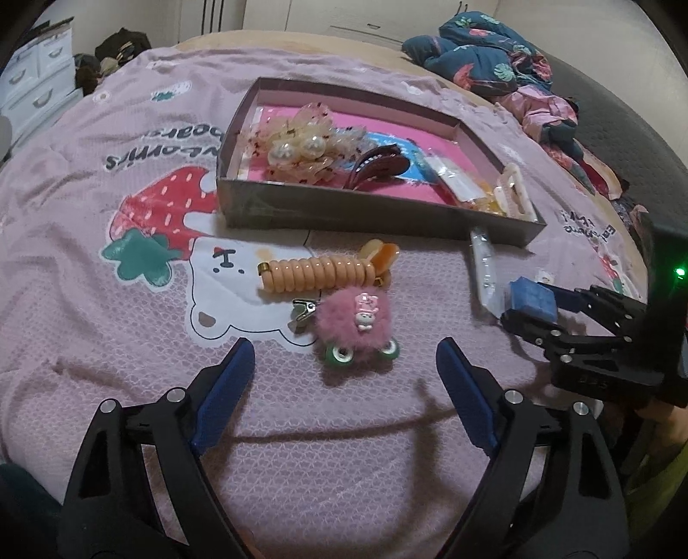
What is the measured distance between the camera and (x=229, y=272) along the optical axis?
5.48 inches

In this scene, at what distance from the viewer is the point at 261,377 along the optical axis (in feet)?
0.371

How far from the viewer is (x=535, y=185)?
0.346 m

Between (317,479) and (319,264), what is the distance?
109mm

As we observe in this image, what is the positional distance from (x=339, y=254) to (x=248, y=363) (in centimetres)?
9.1

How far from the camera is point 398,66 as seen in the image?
2.508 ft

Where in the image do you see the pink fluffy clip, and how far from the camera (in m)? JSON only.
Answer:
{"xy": [355, 317], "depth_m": 0.116}

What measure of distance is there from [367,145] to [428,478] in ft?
0.775

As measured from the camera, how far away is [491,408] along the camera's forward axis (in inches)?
2.43

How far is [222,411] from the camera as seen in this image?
0.070 meters

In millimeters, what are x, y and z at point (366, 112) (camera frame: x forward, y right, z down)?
(311, 31, -220)

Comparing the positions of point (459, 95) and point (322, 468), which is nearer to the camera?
point (322, 468)

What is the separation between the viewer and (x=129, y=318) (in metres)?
0.104

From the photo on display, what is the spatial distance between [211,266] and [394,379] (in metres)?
0.118

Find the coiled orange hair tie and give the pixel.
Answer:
(318, 273)

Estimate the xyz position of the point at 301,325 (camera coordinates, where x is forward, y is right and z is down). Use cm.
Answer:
(13.4, -2.2, 2.7)

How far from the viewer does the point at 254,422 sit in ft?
0.321

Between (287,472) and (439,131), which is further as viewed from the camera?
(439,131)

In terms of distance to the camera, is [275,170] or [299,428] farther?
[275,170]

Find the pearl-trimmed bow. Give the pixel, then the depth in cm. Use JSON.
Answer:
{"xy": [301, 151], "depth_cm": 17.2}
